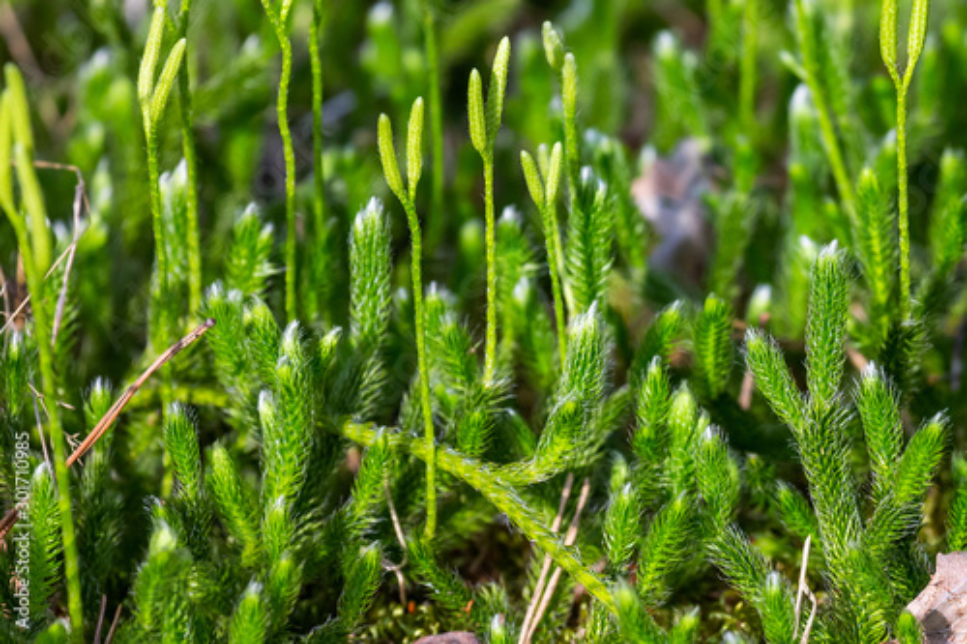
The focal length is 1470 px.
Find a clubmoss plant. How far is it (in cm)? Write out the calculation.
Location: (418, 262)
Edge pixels: (414, 103), (434, 532)
Size in the image = √((434 − 414)² + (532 − 103)²) = 429 px
Real size ≈ 11.4 cm
Distance = focal length × real size / size in the image = 1470 × 11.4 / 429 = 39.1 cm
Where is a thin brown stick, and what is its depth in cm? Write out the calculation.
Location: (546, 563)
Edge pixels: (523, 643), (571, 474)
Size in the image = √((571 − 523)² + (643 − 474)²) = 176 px
Real size ≈ 5.0 cm
Distance = focal length × real size / size in the image = 1470 × 5.0 / 176 = 41.8 cm
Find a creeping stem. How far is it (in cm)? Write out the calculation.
Location: (498, 499)
Edge pixels: (347, 422), (614, 602)
Size in the image = √((614 − 347)² + (602 − 422)²) = 322 px
Real size ≈ 9.1 cm
Distance = focal length × real size / size in the image = 1470 × 9.1 / 322 = 41.5 cm
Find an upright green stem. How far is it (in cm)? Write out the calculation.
Location: (58, 465)
Edge pixels: (39, 275), (82, 639)
Size in the image = √((82 − 39)² + (639 − 275)²) = 367 px
Real size ≈ 9.5 cm
Distance = focal length × real size / size in the image = 1470 × 9.5 / 367 = 38.1 cm
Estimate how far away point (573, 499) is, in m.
0.452
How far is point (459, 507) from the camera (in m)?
0.451
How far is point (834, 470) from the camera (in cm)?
42.1
